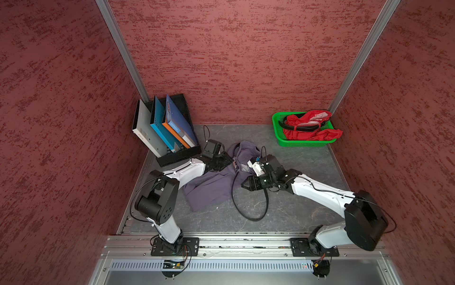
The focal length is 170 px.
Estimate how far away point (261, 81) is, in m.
0.995
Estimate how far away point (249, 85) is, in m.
1.019
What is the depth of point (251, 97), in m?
1.088
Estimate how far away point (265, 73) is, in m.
0.960
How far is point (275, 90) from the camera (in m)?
1.045
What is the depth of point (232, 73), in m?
0.959
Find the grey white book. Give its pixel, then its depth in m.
(142, 128), 0.827 m
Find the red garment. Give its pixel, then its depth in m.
(290, 119), 1.193 m
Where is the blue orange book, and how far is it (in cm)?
(175, 123), 84.4 cm
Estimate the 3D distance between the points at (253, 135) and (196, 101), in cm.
44.3
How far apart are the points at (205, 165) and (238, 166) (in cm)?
32.3
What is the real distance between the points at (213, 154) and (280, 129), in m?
0.653
